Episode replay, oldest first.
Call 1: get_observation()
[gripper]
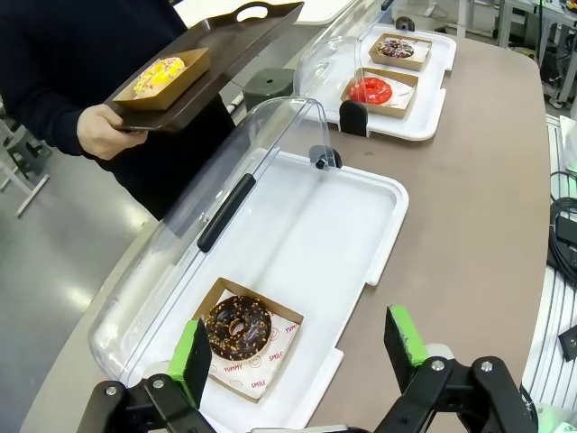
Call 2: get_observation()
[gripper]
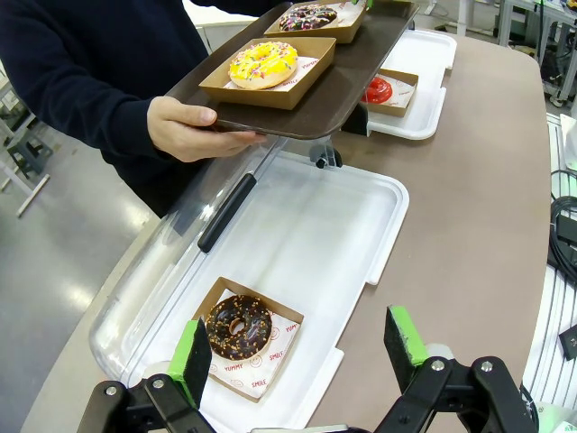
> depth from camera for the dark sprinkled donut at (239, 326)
41.9cm
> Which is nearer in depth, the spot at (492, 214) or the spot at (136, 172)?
The spot at (492, 214)
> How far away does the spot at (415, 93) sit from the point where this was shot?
63.3cm
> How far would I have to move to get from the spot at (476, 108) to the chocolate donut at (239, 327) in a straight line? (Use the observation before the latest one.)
63.9cm
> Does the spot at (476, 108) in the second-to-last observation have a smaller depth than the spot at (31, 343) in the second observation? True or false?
True
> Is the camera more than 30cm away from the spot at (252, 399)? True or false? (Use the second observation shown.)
True
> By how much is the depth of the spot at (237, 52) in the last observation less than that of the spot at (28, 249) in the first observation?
156.0cm
